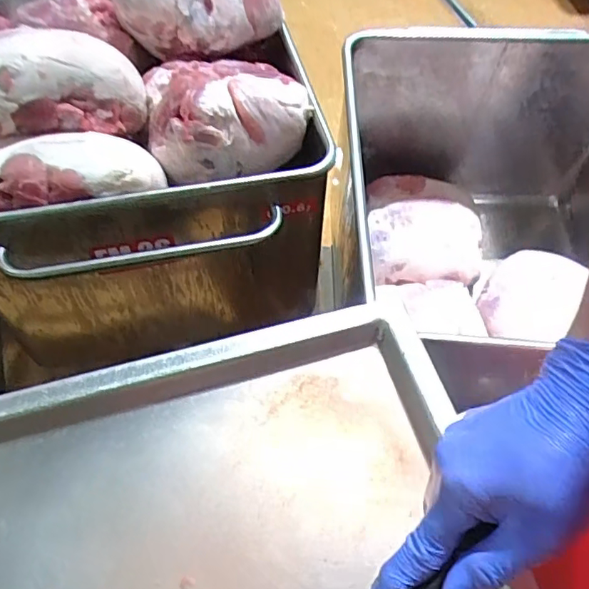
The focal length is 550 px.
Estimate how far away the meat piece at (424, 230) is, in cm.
131.9
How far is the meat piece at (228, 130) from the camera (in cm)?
96.4
